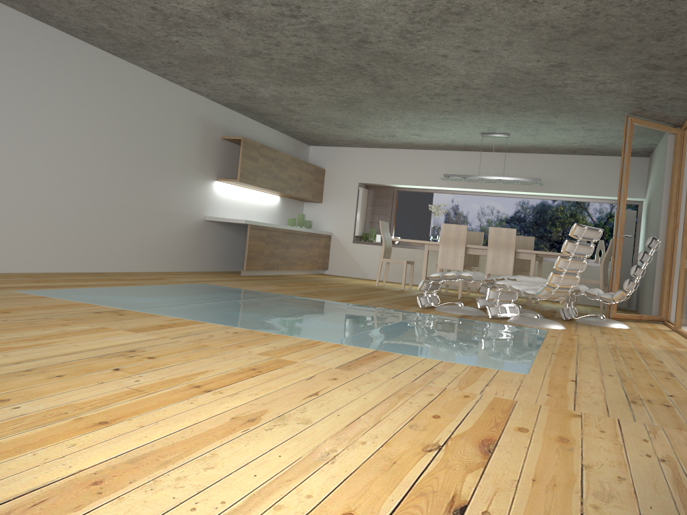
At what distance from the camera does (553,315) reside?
7.15 m

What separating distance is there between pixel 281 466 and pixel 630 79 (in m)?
5.65

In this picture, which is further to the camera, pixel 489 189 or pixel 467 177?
pixel 489 189

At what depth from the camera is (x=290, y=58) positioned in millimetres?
6210

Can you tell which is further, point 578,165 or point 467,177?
point 578,165

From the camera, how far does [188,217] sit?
27.3 feet

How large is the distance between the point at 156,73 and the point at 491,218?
629 cm

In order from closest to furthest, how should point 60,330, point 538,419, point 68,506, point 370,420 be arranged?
point 68,506 → point 370,420 → point 538,419 → point 60,330

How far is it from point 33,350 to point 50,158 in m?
4.11

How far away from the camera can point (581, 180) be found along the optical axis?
9952 millimetres

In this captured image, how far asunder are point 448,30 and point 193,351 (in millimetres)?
3539

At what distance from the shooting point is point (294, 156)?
11134mm

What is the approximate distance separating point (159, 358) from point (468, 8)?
3.45m

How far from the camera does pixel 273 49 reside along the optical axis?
5.95 metres

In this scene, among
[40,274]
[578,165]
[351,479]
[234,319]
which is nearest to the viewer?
[351,479]

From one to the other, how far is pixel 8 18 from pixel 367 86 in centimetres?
369

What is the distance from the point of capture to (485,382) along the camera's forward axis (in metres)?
2.84

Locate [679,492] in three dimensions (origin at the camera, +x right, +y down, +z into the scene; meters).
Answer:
(0.90, 0.63, 1.63)

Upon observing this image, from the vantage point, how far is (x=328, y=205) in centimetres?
1156

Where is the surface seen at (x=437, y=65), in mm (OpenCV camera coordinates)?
(934, -1912, 5968)

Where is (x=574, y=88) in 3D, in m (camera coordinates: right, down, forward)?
(2.43, -1.77, 6.30)

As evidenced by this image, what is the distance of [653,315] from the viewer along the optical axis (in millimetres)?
7414

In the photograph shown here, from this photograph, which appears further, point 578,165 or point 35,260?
point 578,165
